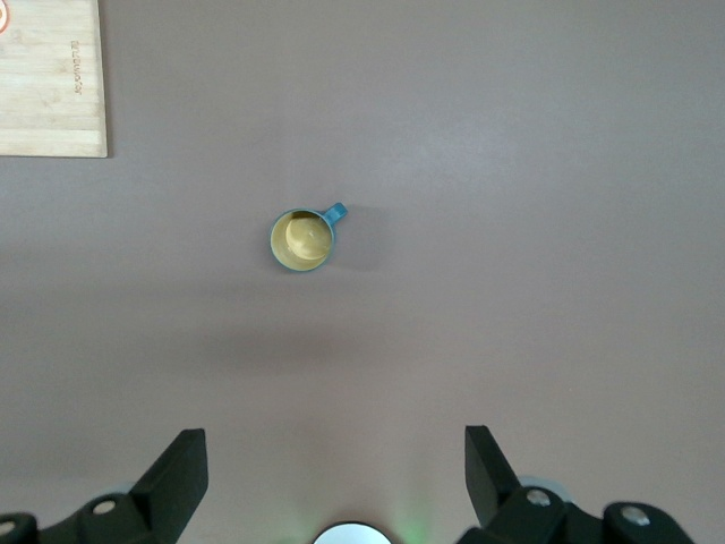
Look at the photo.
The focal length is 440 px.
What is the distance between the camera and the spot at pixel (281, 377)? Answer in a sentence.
The estimated depth of the spot at pixel (281, 377) from the camera is 27.0 inches.
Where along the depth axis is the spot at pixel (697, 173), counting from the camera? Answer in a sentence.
The distance from the camera to the spot at pixel (697, 173) is 24.2 inches.
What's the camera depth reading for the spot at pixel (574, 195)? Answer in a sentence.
In this image, the depth of the spot at pixel (574, 195) is roughly 24.7 inches.
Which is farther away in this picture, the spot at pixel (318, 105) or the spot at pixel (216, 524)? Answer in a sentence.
Comparing the spot at pixel (318, 105) with the spot at pixel (216, 524), the object at greater depth is the spot at pixel (216, 524).
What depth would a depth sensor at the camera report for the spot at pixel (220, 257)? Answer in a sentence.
The depth of the spot at pixel (220, 257) is 25.9 inches.
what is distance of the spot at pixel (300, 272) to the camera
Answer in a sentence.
The estimated depth of the spot at pixel (300, 272) from the camera is 25.9 inches.
